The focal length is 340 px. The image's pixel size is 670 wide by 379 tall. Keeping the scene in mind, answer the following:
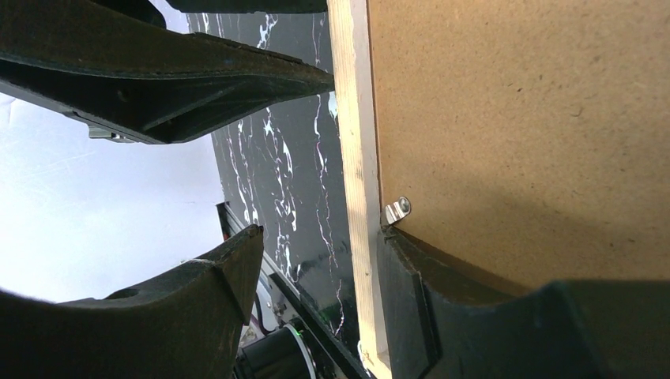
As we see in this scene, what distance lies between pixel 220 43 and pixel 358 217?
8.8 centimetres

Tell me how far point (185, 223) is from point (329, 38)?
45.0 centimetres

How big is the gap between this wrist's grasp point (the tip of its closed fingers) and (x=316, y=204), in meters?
0.087

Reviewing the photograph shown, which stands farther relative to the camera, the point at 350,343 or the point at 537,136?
the point at 350,343

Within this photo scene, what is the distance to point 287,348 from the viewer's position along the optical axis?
302mm

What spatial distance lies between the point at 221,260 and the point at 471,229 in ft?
0.257

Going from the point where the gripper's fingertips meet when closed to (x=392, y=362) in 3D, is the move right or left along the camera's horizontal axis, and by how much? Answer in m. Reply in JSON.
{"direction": "right", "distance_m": 0.026}

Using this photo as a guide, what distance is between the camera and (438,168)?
0.116 m

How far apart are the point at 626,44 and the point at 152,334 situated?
0.337 ft

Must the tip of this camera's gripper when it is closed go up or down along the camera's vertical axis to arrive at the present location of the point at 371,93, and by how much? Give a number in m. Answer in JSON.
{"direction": "up", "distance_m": 0.057}

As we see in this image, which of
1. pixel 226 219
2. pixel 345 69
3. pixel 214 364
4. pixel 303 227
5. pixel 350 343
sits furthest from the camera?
pixel 226 219

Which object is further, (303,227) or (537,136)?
(303,227)

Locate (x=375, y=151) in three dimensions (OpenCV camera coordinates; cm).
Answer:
(1.7, -1.7, 14.3)

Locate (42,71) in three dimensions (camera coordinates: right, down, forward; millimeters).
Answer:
(-87, -36, 101)

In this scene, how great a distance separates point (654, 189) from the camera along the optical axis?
0.069m

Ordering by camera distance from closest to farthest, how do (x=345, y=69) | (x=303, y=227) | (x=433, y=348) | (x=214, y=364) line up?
(x=433, y=348), (x=214, y=364), (x=345, y=69), (x=303, y=227)

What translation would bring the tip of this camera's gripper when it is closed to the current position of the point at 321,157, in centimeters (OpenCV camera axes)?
(-0.1, -3.9, 6.2)

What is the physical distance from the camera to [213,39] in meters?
0.114

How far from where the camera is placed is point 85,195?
45.3 centimetres

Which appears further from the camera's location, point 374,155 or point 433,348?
point 374,155

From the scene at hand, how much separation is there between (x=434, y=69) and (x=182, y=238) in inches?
20.65

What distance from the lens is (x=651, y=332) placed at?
0.101ft

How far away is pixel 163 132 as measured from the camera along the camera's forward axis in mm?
147

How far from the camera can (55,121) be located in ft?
1.351

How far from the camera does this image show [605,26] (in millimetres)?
68

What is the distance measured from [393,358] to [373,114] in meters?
0.090

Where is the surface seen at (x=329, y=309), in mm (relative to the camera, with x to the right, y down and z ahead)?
(-5, 91, 268)
